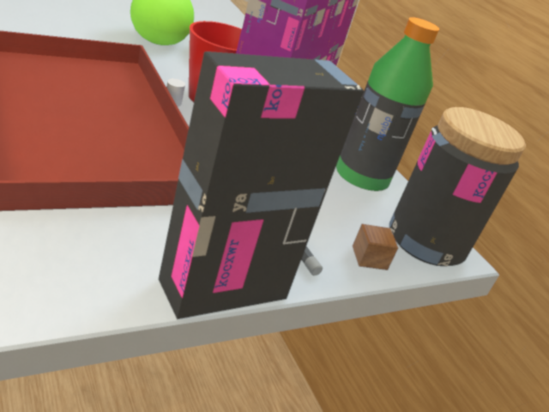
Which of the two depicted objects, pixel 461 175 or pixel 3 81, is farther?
pixel 3 81

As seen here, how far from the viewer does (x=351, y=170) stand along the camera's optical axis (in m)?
0.604

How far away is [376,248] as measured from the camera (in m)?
0.484

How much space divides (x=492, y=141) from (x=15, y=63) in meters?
0.486

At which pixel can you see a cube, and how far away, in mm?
(375, 247), 484 mm

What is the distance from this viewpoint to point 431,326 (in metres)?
1.095

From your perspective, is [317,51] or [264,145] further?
[317,51]

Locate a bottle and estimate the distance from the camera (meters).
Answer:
[389,110], 0.558 meters

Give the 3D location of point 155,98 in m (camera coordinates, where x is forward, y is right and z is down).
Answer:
(0.645, -0.129, -0.118)

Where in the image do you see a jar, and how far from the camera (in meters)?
(455, 186), 0.476 meters

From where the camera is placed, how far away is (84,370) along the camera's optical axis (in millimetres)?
1373

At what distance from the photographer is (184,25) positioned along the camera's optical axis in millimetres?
749

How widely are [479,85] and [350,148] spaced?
0.478m

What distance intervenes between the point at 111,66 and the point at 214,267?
1.283 feet

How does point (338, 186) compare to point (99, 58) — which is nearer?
point (338, 186)

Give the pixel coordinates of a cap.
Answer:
(176, 90)

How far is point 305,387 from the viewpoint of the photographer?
4.901ft

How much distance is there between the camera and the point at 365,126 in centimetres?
57.8

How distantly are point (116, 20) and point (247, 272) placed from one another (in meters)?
0.548

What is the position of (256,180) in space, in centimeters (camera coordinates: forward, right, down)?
(34.9, -1.0, -1.5)

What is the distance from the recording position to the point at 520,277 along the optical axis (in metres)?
0.915
